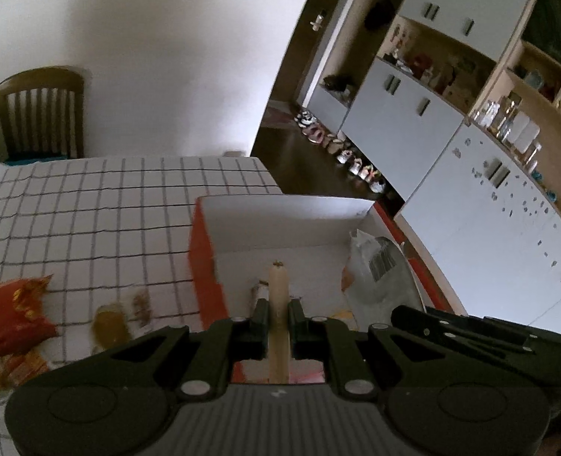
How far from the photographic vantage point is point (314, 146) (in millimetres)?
2464

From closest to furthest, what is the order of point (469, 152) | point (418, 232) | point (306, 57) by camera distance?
point (469, 152) → point (418, 232) → point (306, 57)

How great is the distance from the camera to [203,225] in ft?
0.918

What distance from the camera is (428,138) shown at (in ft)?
5.464

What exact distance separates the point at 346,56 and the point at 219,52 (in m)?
2.145

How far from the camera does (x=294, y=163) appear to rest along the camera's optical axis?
7.019 ft

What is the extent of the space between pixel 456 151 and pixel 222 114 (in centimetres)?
142.8

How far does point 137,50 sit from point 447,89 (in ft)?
6.570

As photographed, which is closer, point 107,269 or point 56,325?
point 56,325

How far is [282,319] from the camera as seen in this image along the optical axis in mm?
126

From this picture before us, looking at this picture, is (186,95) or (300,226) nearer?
(300,226)

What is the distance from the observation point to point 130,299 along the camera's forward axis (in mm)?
296

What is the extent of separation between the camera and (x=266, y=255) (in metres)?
0.417

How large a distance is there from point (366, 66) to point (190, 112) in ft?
6.874

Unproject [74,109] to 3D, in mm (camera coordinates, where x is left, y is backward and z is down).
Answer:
(712, -707, -422)

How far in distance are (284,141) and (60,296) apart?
2268 millimetres

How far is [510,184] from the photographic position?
1.194m

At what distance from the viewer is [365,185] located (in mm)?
2268

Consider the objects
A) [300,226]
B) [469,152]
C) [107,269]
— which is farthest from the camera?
[469,152]

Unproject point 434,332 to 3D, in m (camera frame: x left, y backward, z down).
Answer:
(-0.098, -0.149, 0.065)

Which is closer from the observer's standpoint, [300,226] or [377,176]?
[300,226]

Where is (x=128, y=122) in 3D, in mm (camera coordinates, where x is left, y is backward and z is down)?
(627, -979, -446)

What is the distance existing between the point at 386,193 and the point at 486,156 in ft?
3.202
